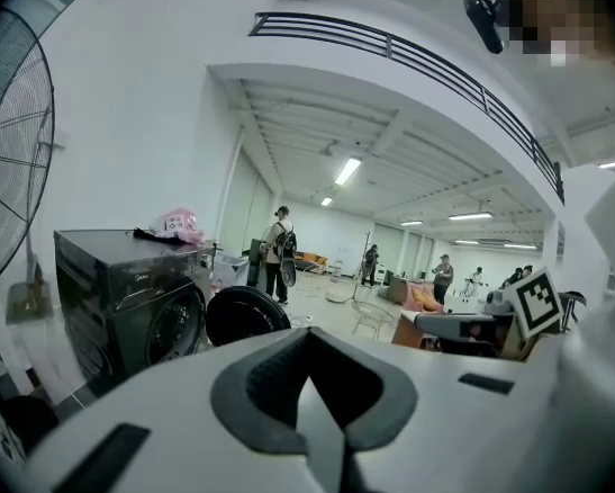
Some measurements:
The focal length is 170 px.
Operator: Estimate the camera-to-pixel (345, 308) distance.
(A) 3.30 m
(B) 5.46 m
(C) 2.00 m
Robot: (A) 3.30 m
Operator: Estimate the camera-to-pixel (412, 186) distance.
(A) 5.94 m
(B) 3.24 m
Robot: (B) 3.24 m
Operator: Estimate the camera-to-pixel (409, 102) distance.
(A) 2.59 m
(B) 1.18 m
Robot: (B) 1.18 m
